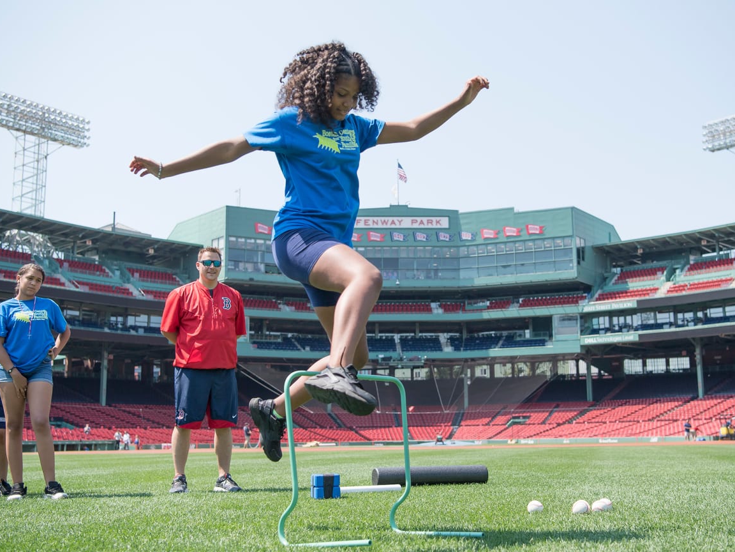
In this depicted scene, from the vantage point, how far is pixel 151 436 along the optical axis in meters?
40.1

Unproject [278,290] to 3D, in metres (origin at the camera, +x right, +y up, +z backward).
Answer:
(-7.12, -1.15, -55.96)

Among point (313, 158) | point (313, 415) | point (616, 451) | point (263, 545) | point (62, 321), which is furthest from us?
point (313, 415)

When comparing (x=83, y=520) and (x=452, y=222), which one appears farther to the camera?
(x=452, y=222)

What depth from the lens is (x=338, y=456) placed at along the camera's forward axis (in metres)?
22.4

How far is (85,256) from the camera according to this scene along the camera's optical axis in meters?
53.4

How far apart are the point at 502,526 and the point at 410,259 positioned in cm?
5126

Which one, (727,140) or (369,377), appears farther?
(727,140)

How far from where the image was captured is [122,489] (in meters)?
7.64

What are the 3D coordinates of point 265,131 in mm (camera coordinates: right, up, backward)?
(-619, 883, -4258)

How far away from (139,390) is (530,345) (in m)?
28.6

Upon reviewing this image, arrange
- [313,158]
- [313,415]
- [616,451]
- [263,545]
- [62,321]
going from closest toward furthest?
[263,545]
[313,158]
[62,321]
[616,451]
[313,415]

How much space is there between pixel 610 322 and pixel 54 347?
1874 inches

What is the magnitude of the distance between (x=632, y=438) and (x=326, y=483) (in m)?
39.5

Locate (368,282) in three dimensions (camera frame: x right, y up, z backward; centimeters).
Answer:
(1, -4, -369)

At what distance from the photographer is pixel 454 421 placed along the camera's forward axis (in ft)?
166

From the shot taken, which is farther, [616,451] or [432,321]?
[432,321]

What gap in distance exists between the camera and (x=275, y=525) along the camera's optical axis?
4.20m

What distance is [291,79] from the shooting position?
4.42 m

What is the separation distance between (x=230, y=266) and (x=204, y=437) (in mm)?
14978

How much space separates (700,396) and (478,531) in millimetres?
44944

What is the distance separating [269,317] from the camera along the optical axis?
52.1 meters

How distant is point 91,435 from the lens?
124 ft
